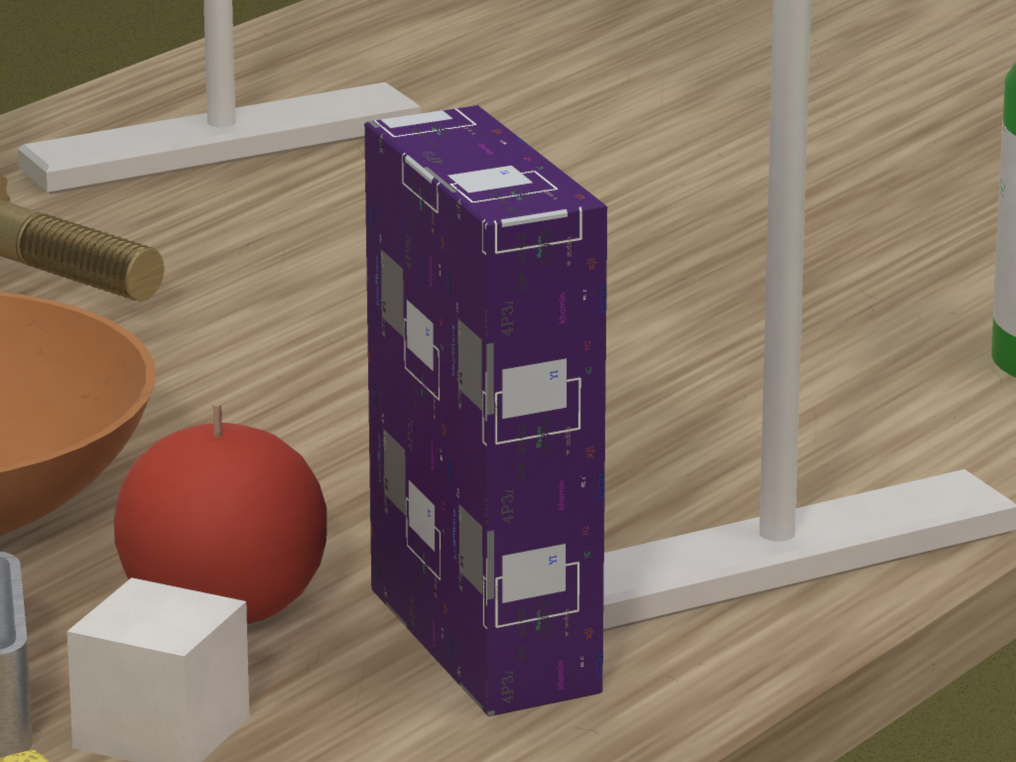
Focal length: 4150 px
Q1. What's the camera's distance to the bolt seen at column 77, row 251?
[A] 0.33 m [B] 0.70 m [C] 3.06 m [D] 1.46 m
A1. [D]

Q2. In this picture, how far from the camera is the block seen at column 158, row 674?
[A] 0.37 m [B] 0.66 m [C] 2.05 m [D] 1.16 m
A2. [D]

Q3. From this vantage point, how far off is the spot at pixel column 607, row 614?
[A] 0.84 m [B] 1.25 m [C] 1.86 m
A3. [B]

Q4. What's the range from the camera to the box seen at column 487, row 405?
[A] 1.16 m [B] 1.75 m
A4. [A]

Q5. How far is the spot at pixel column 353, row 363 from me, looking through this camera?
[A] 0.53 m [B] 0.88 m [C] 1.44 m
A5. [C]

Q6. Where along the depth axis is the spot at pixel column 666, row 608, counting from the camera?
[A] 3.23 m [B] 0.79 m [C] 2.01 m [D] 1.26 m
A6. [D]

